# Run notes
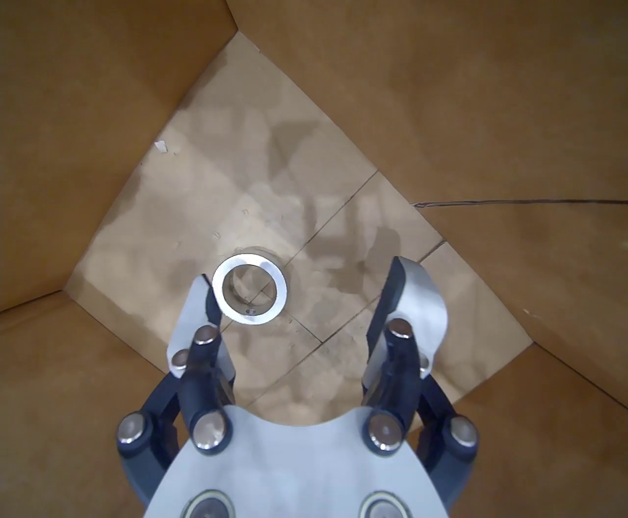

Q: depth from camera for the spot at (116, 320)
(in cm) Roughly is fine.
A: 19 centimeters
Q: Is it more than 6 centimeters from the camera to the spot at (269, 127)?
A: yes
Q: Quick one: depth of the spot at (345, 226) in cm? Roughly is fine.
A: 16 centimeters
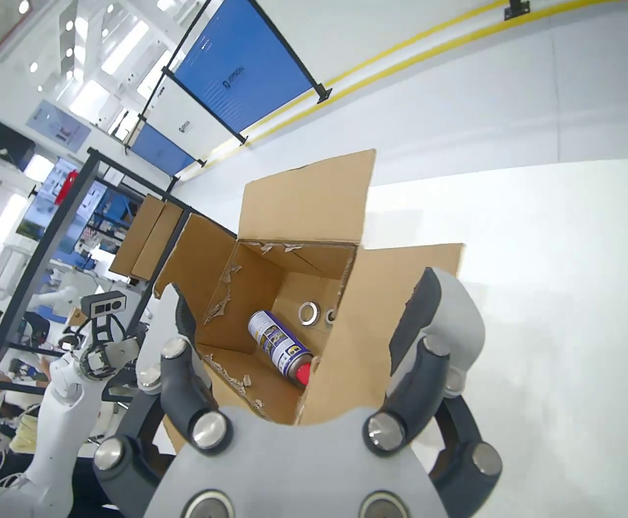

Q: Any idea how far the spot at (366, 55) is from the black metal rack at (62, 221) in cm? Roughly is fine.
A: 229 centimeters
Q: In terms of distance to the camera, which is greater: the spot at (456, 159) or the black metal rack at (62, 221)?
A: the spot at (456, 159)
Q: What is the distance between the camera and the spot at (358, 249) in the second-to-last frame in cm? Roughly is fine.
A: 17 centimeters
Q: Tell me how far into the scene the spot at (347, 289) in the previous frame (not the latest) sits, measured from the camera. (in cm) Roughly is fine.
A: 17 centimeters
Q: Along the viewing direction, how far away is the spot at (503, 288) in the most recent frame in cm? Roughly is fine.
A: 31 centimeters
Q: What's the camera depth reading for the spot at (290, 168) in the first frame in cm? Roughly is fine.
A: 16 centimeters
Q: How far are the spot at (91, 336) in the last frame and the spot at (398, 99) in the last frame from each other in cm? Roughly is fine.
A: 196 centimeters
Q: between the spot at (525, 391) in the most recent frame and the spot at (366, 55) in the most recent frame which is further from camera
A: the spot at (366, 55) in the most recent frame
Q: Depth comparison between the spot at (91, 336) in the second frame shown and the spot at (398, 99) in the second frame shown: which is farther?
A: the spot at (398, 99) in the second frame shown
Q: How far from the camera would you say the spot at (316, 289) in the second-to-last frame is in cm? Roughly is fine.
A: 17 centimeters
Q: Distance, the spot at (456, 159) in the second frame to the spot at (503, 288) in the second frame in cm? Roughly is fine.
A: 106 centimeters
